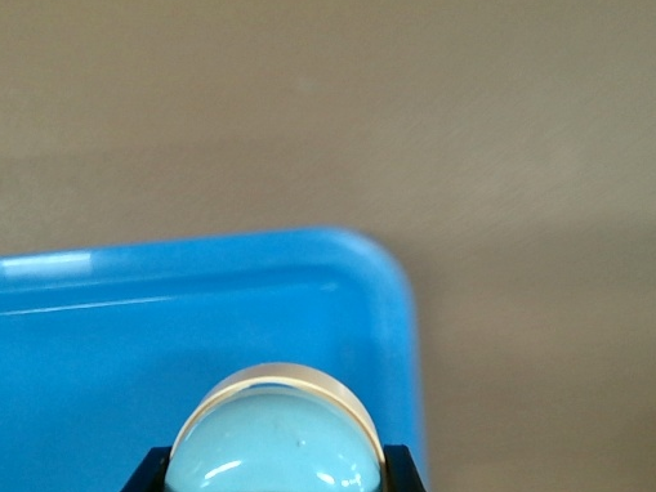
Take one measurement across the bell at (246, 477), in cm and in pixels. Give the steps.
Physical size ≈ 5.7 cm
Edges: (165, 477), (385, 477)
Size in pixels = 385 - 165 = 220 px
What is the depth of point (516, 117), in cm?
22.0
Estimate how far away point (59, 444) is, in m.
0.226
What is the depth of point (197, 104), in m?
0.215
